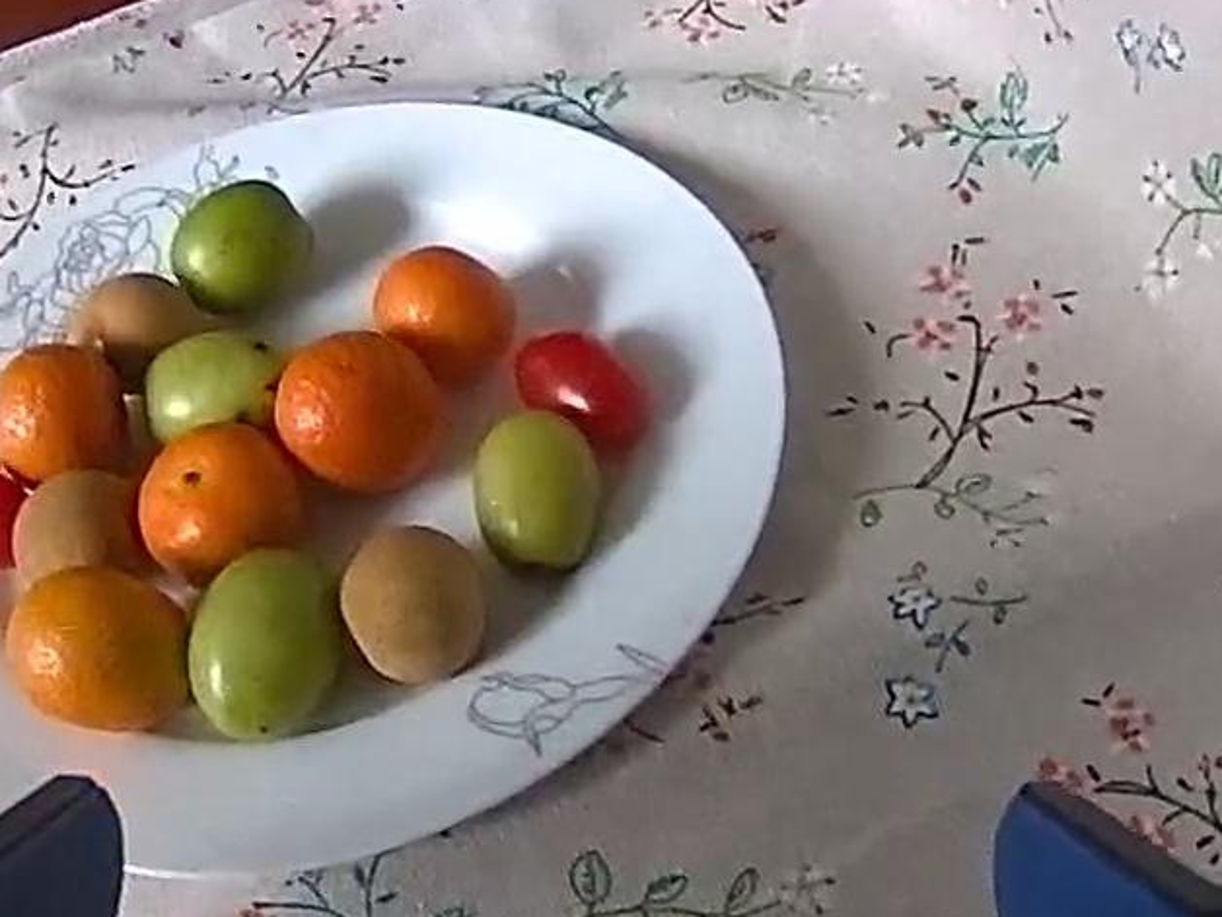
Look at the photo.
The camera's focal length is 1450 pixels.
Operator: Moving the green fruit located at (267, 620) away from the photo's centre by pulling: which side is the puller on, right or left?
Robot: left
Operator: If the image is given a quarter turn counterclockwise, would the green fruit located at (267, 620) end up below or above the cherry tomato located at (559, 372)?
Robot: below
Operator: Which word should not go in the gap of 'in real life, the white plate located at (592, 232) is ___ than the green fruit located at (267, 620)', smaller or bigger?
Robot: smaller
